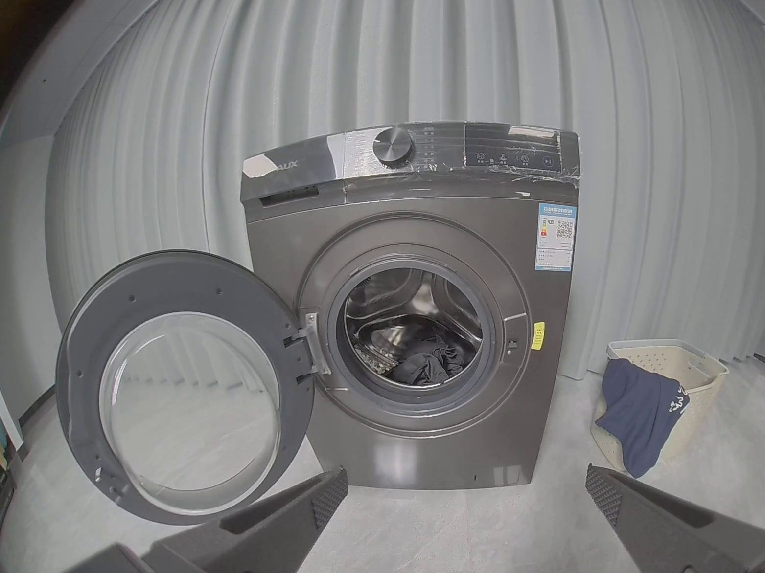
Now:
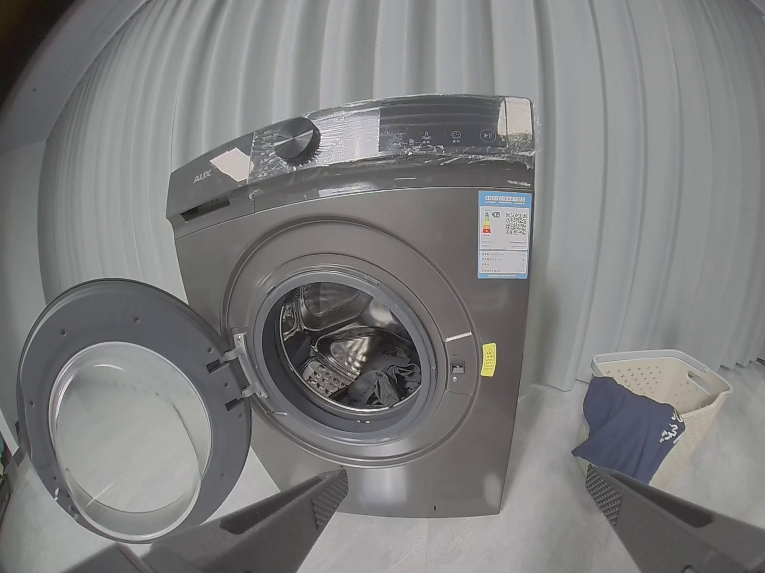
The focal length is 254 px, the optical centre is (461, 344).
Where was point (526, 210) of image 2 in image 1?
[572, 219]
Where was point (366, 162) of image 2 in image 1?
[455, 173]
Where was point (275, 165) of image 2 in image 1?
[370, 166]
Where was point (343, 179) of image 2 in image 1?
[431, 184]
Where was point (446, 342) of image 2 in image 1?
[505, 321]
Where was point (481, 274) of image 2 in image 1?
[538, 266]
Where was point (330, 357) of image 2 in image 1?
[370, 345]
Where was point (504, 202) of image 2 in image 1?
[557, 212]
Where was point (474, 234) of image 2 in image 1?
[534, 236]
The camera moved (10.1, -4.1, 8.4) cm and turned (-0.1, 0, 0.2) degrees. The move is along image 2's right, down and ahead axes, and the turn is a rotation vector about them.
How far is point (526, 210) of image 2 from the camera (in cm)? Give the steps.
Same point in image 1: (572, 219)
Lens distortion: too large to triangulate
Estimated depth ≈ 29.1 cm
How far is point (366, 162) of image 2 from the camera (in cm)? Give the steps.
Same point in image 1: (455, 173)
Lens distortion: too large to triangulate
Estimated depth ≈ 25.1 cm
